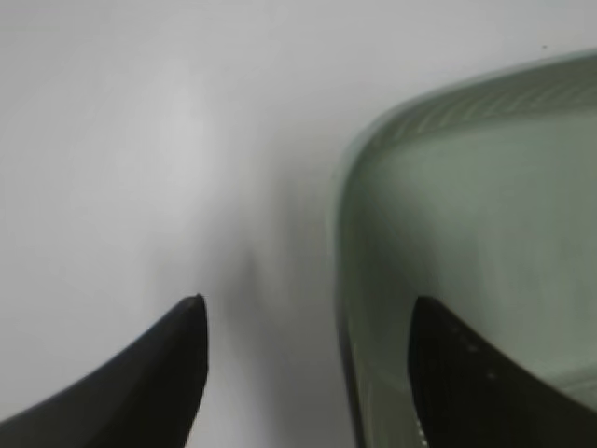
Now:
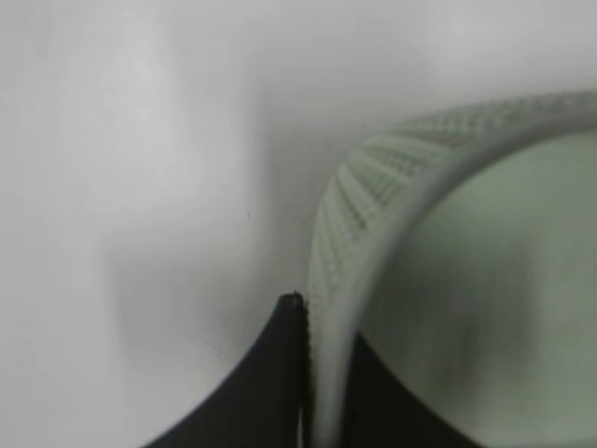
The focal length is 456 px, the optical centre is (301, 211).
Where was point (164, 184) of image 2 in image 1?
[190, 211]
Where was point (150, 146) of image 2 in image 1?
[180, 182]
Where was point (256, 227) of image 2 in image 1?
[263, 243]
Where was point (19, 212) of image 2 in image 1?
[76, 238]
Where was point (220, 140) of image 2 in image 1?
[234, 175]
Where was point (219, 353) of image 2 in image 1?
[236, 351]
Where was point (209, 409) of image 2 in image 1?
on the gripper
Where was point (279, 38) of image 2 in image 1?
[276, 98]
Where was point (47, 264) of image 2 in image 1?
[97, 280]
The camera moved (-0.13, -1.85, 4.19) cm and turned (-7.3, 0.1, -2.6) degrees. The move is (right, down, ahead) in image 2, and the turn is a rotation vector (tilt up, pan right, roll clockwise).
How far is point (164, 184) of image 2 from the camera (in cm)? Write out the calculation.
Same point in image 1: (190, 211)
Lens distortion: small
With the camera's turn undone = (190, 211) rotated by (7.3, -0.1, 2.6) degrees = (190, 147)
Parallax in y = 147 - 184 = -37 px
Pixels from centre = 147 - 211 = -64 px
Depth = (focal length * move down - pixels from centre * move ahead) / parallax = (456 * (-1.85) - (-64) * 4.19) / (-37) = (-843.6 - (-268.16)) / (-37) = -575.44 / (-37) = 15.6 cm
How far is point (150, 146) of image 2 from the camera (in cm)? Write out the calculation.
Same point in image 1: (180, 182)
Lens distortion: small
With the camera's turn undone = (180, 182) rotated by (7.3, -0.1, 2.6) degrees = (180, 117)
Parallax in x = 180 - 150 = 30 px
Pixels from centre = 180 - 301 = -121 px
Depth = (focal length * move right - pixels from centre * move ahead) / parallax = (456 * (-0.13) - (-121) * 4.19) / 30 = (-59.28 - (-506.99)) / 30 = 447.71 / 30 = 14.9 cm
